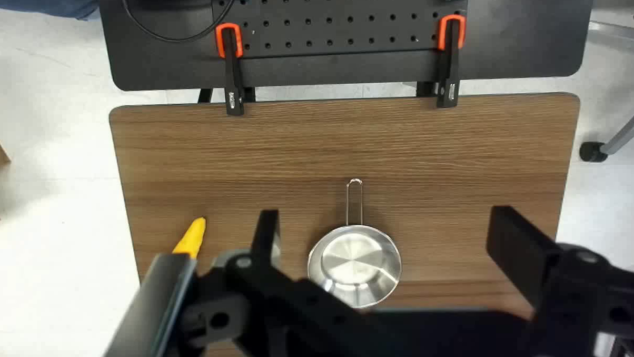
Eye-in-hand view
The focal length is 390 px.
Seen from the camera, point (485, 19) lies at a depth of 0.47 meters.
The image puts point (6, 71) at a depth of 1.17 meters.
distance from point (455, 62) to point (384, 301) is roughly 0.37 meters
